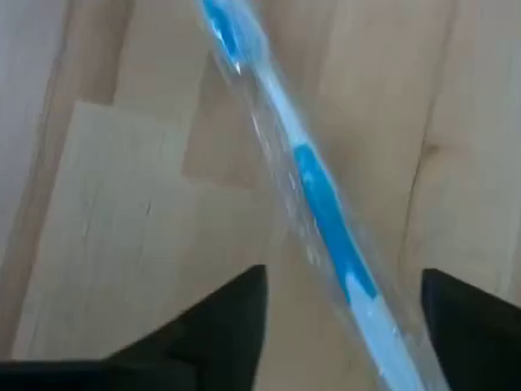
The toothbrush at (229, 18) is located 10.8 cm from the end effector's fingertips.
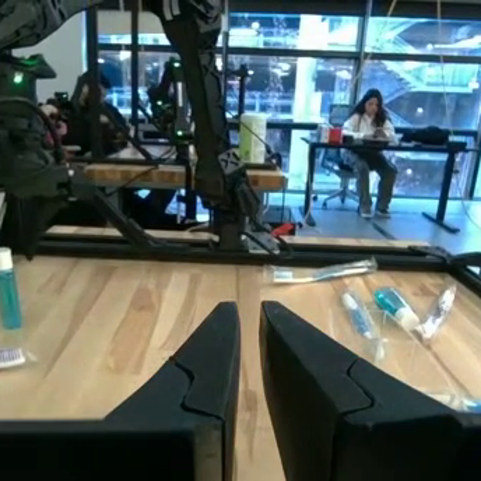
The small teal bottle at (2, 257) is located 45.0 cm from the end effector's fingertips.
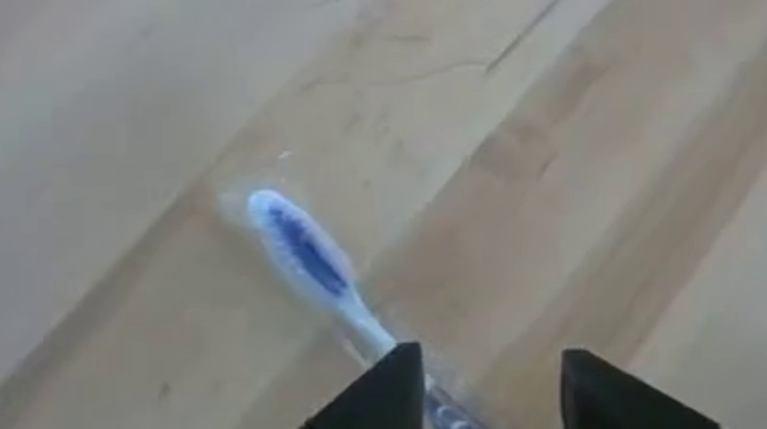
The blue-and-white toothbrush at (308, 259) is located 6.8 cm from the end effector's fingertips.
